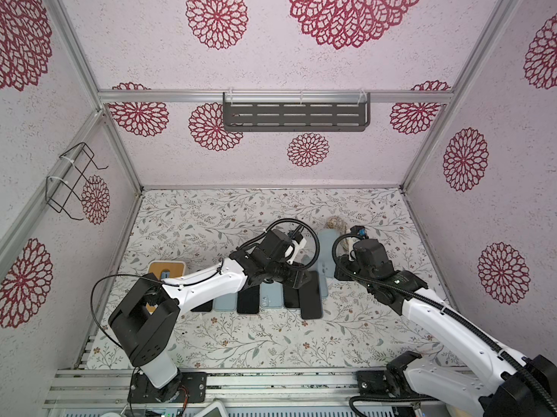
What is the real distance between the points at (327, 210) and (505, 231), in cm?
55.9
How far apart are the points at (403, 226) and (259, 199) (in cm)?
58.6
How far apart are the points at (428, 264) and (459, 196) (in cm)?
25.9
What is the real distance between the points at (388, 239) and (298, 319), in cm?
48.0
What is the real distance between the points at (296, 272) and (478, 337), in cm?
38.0
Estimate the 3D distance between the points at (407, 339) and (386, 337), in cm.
6.1
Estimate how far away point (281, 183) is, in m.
1.271
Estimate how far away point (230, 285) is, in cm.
57.9
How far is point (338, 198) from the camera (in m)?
1.202
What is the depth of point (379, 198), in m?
1.202
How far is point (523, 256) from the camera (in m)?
0.739
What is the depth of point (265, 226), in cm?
110.5
